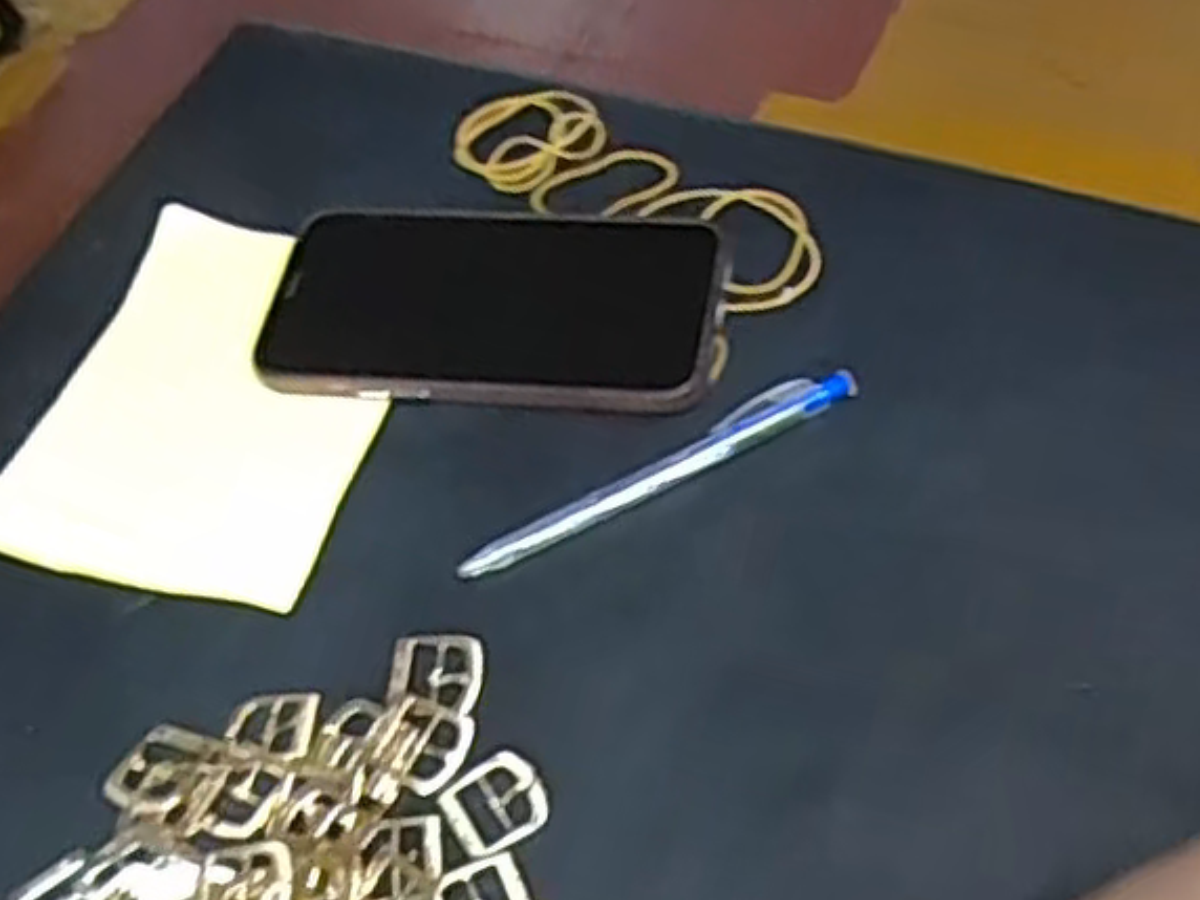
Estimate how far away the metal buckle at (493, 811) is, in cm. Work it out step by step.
Edge pixels: (452, 832), (540, 778)
Physical size parallel to the image plane ≈ 2.9 cm
Size in the image = sqrt((540 - 452)^2 + (832 - 778)^2) = 103 px
Focal length ≈ 1280 px
Distance = focal length * physical size / size in the image = 1280 * 2.9 / 103 = 36.0 cm
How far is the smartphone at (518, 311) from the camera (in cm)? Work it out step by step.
Edge pixels: (270, 303), (716, 323)
Physical size parallel to the image plane ≈ 15.8 cm
Size in the image = sqrt((716 - 270)^2 + (323 - 303)^2) = 446 px
Distance = focal length * physical size / size in the image = 1280 * 15.8 / 446 = 45.3 cm
